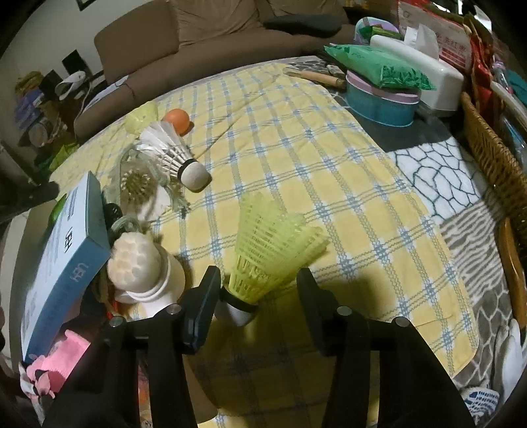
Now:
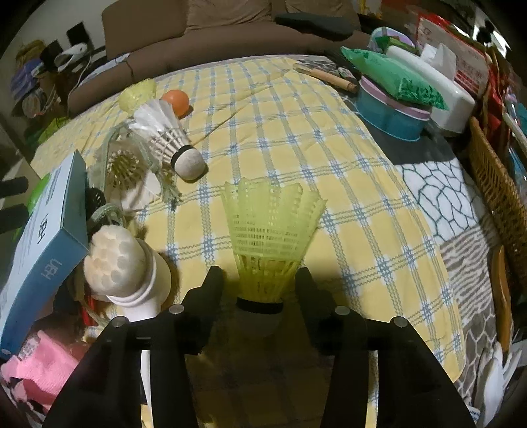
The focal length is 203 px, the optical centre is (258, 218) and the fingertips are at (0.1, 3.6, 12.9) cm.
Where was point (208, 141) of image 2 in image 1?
[209, 153]
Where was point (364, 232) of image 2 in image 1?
[358, 219]
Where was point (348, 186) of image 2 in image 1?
[340, 178]
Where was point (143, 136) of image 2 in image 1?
[150, 155]
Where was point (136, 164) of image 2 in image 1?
[147, 181]
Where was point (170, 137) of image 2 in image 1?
[174, 154]
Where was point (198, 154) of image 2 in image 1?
[201, 166]
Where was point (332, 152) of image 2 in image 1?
[323, 148]
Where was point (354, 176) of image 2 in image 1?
[346, 168]
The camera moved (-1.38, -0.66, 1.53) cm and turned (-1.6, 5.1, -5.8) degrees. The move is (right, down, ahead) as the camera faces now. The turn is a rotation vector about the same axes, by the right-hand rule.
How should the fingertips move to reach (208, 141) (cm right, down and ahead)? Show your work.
In image 1: (209, 153)
Lens distortion: too large to triangulate
Depth ≈ 19.1 cm
Right of the camera ≈ -5.1 cm
Down from the camera ≈ -7.8 cm
Offset = (right, down, depth) - fingertips = (-5.1, -7.8, 19.1) - (0.1, 3.6, 12.9) = (-5.2, -11.4, 6.2) cm
If I closed now, would that point be between the fingertips? no
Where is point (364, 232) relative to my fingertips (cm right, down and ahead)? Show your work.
In image 1: (358, 219)
Lens distortion: noticeable, but triangulation still works here
With the camera's turn undone = (358, 219) rotated by (1.6, -5.1, 5.8) degrees = (336, 222)
Shift in x = 336 - 364 = -28 px
Pixels from centre = 336 - 258 = 78 px
Depth = (focal length × move right - pixels from centre × move ahead) / shift = (203 × (-1.38) - 78 × 1.53) / (-28) = (-280.14 - 119.34) / (-28) = -399.48 / (-28) = 14.3 cm
Right of the camera ≈ 8.3 cm
Down from the camera ≈ 1.1 cm
Offset = (right, down, depth) - fingertips = (8.3, 1.1, 14.3) - (0.1, 3.6, 12.9) = (8.2, -2.5, 1.4) cm
If I closed now, would that point be between the fingertips? no
